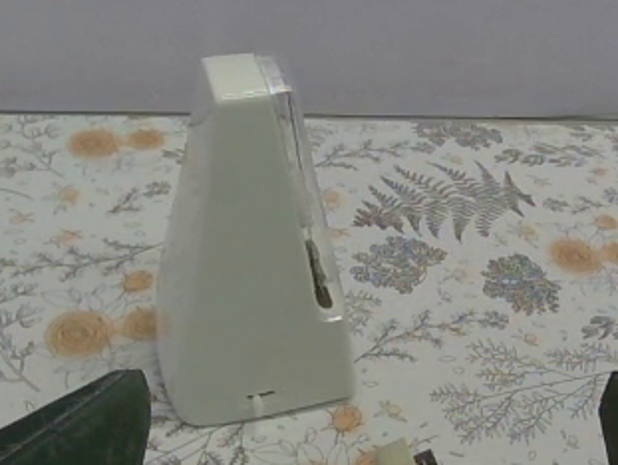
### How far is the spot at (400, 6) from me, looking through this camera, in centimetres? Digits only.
67.0

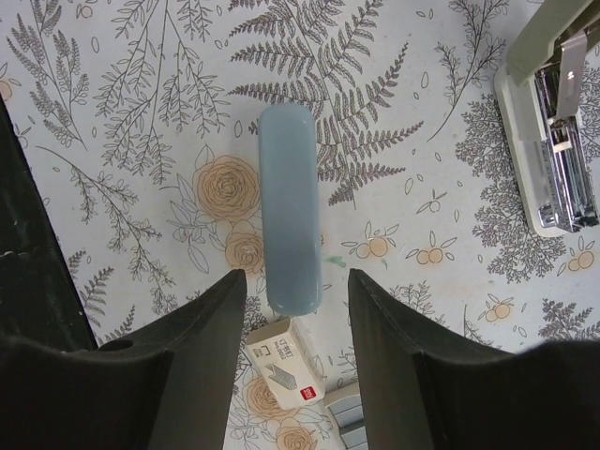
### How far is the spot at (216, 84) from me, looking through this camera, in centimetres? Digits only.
20.6

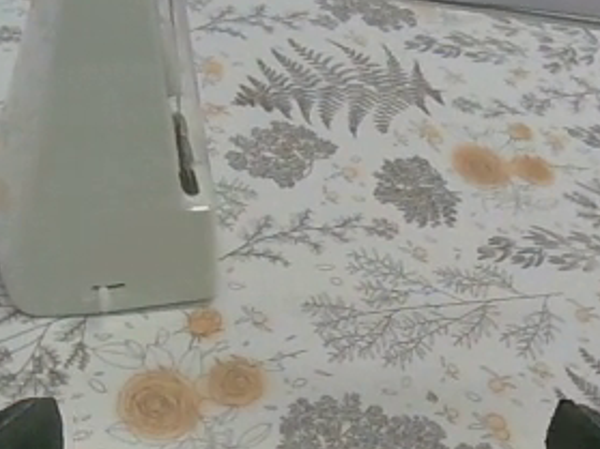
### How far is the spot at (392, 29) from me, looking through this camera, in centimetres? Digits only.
66.3

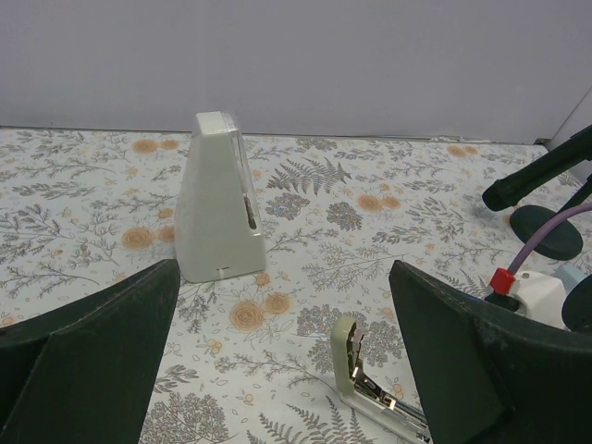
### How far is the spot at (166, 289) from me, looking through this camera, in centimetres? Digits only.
13.5

